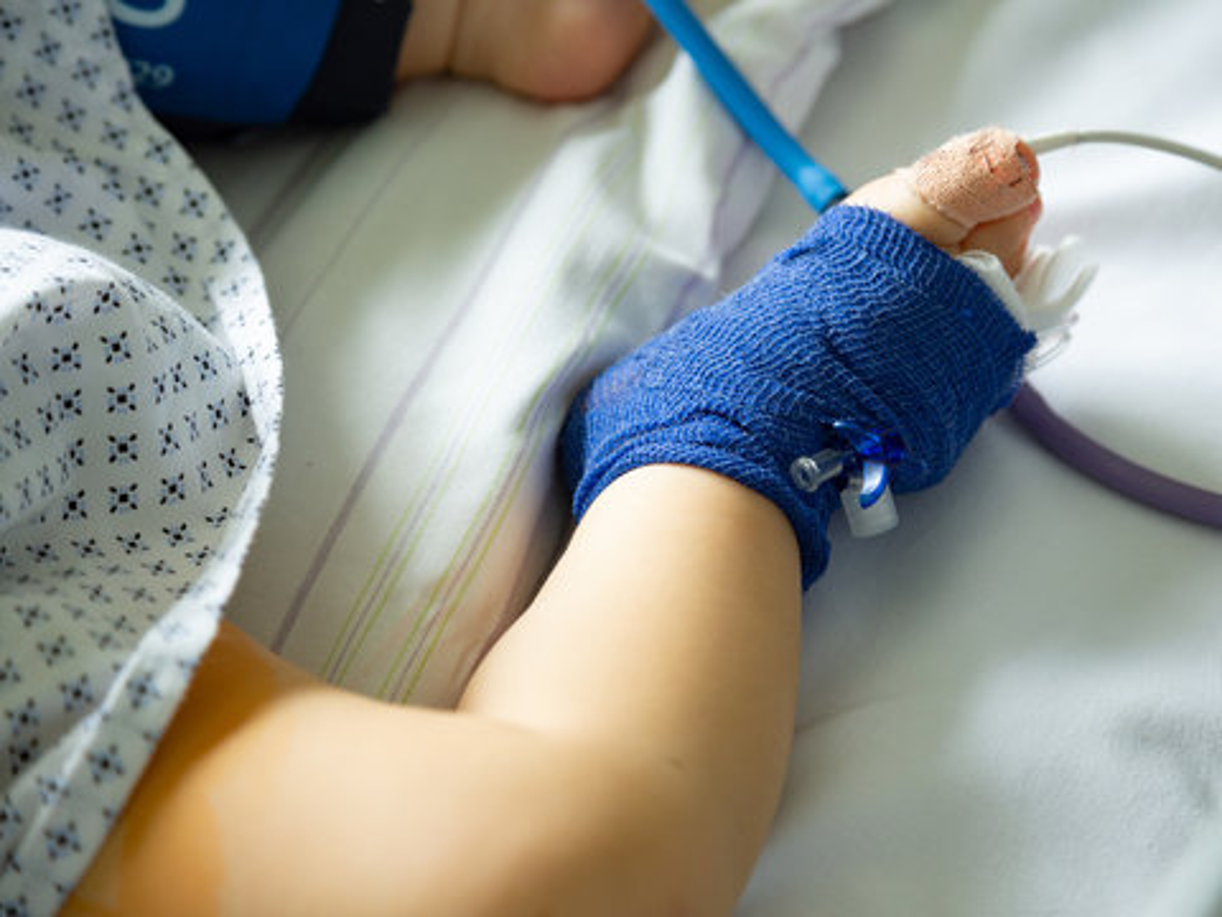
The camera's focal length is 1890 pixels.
Find the depth of the point at (856, 67). In mm, please. Answer: About 467 millimeters.
distance from camera to the blue bandage wrap located at (810, 370)? In mm, please. Answer: About 359 millimeters.
I'm wondering how far the blue bandage wrap located at (810, 370) is from the point at (322, 436). In mm, please. Answer: About 100 millimeters.
Need the closer of the point at (322, 436) and the point at (11, 449) to the camera. Answer: The point at (11, 449).
Can you estimate how far the point at (11, 449) is from the point at (136, 480)? In mm, please. Answer: About 25 millimeters.
